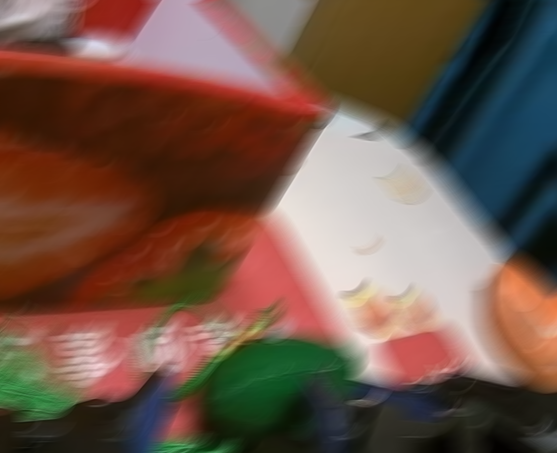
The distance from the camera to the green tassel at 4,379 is 15.0cm.
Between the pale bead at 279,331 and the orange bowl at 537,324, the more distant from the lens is the orange bowl.
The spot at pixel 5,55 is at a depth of 9.9cm.
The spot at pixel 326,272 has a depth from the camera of 30.7cm.
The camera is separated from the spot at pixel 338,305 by 28.7cm.
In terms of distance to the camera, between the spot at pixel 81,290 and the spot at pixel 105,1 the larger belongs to the spot at pixel 105,1.
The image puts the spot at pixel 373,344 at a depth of 27.4cm.
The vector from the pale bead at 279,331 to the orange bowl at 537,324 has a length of 32.5cm.
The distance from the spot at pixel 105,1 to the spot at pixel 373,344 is 30.7cm.
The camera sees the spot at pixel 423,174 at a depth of 56.2cm.
